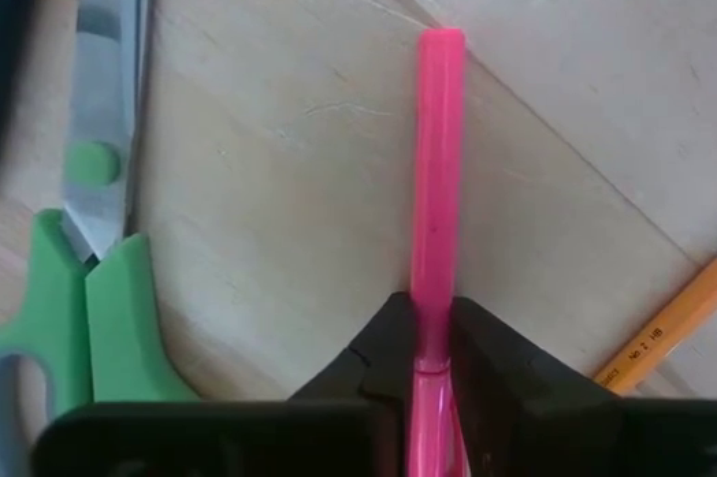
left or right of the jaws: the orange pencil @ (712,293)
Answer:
Looks like right.
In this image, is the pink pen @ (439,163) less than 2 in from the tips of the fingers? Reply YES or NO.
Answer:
YES
